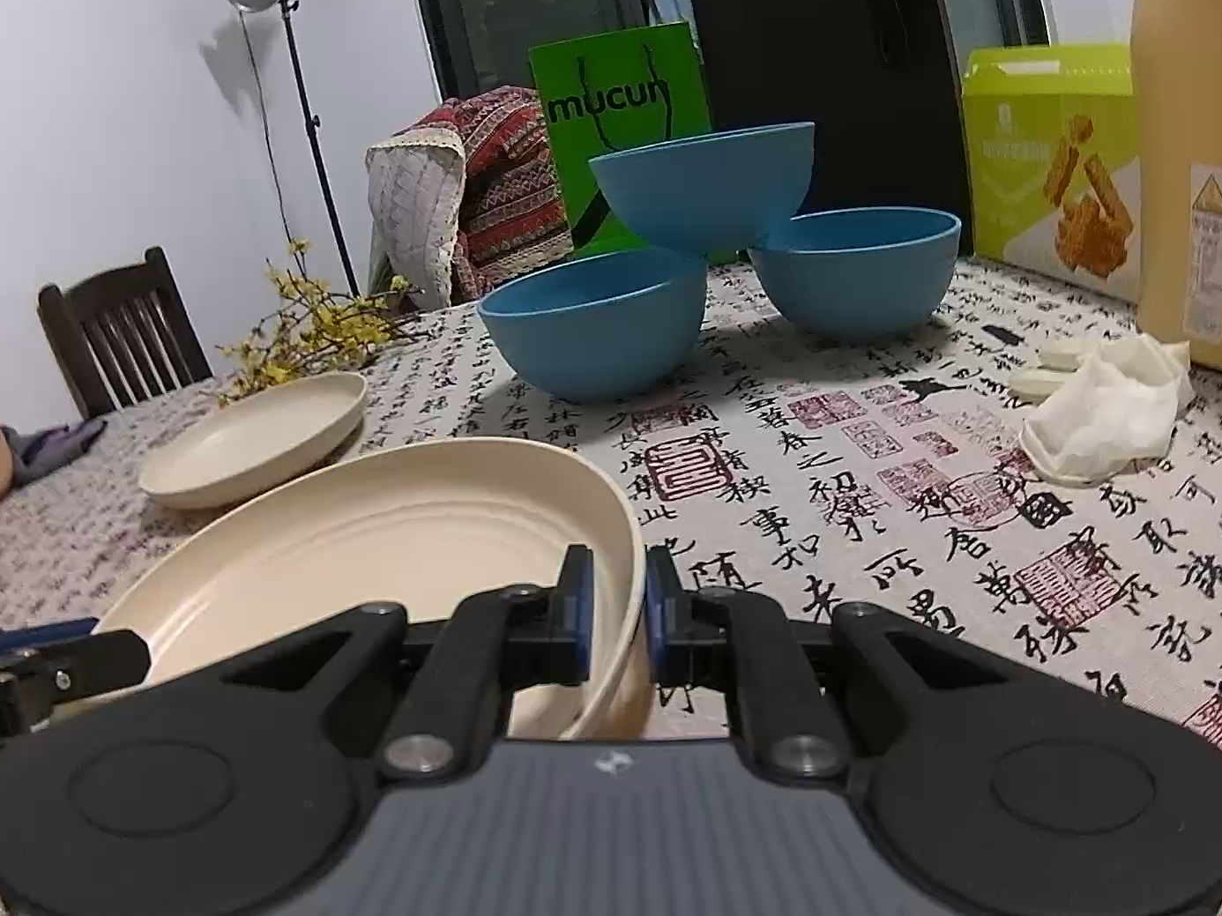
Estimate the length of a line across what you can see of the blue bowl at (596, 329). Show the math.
True size ≈ 12.8 cm
Opposite edges: (498, 348), (704, 307)
Size in pixels = sqrt((704 - 498)^2 + (348 - 307)^2) = 210 px
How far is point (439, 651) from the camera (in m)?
0.08
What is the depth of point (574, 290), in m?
0.49
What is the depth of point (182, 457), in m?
0.46
